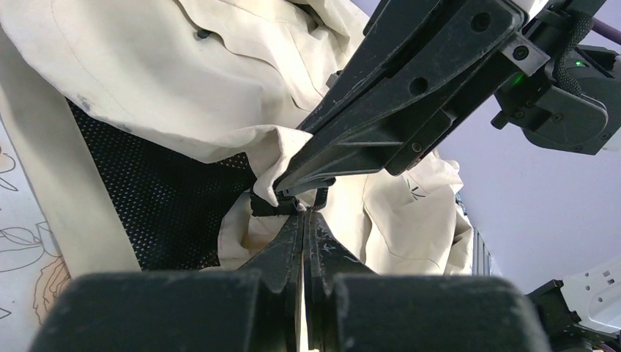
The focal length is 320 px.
Q1. What's the distance to the spot at pixel [424, 122] from the camera position (inches)? Just the number.
A1. 6.2

Q2. Judge whether the spot at pixel [502, 177] lies more than 10 in away from the camera. (Y/N)
A2. Y

Q3. What's the depth to the spot at pixel [489, 80] (inches)? Just the number.
A3. 5.8

Q4. Need the farther of the spot at pixel [364, 65] and the spot at pixel [247, 53] from the camera.
A4. spot at pixel [247, 53]

Q5. What is the depth value of the spot at pixel [63, 79] (inches)? Just the number.
A5. 5.7

Q6. how far between the spot at pixel [489, 80] and the spot at pixel [502, 177]
(Unit: inches) Just the number.
A6. 26.5

Q7. Give the depth of the spot at pixel [176, 265] relative to the camera. (Unit: inches) Just the number.
A7. 6.6

